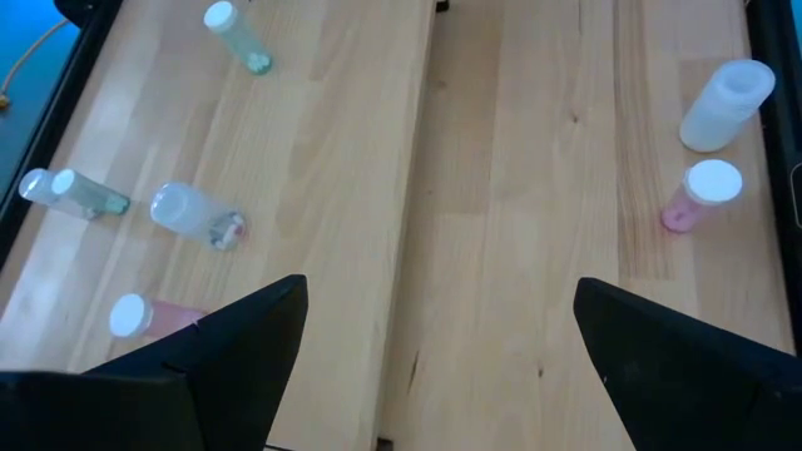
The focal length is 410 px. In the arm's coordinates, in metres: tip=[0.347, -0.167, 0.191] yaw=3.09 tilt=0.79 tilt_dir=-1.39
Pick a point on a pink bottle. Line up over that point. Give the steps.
Pink bottle: at (711, 186)
Going straight down, the gripper lands at: (482, 367)
Error right in the image: about 0.140 m
Error up in the image: about 0.089 m
Image right, in the arm's axes = (cos(yaw), sin(yaw)) = (cos(3.09), sin(3.09)) = (-0.999, 0.052)
Image up, in the arm's axes = (-sin(yaw), cos(yaw)) = (-0.052, -0.999)
Move = error right * image right + error up * image up = 0.140 * (-0.999, 0.052) + 0.089 * (-0.052, -0.999) = (-0.144, -0.082) m
Goal = tip + move = (0.347, -0.167) + (-0.144, -0.082) = (0.203, -0.249) m
Length of the move = sqrt((-0.144)^2 + (-0.082)^2) = 0.166 m
Lined up already (within 0.02 m)? 0.166 >= 0.02, so no
